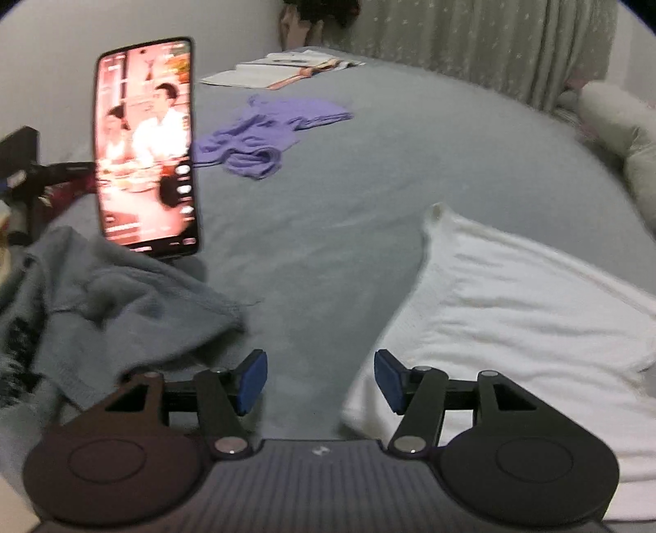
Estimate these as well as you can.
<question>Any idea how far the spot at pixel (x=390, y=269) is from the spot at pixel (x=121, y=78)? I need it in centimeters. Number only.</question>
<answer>26.6</answer>
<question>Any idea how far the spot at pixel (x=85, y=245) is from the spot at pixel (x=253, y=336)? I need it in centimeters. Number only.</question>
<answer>22.4</answer>
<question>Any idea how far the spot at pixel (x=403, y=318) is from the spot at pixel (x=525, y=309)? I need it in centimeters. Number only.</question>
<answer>12.3</answer>
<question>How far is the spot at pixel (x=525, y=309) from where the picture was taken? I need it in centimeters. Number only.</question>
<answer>23.1</answer>
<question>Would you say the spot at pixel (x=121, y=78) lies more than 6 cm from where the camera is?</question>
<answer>yes</answer>
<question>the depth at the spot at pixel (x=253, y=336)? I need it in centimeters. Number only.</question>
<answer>21.0</answer>
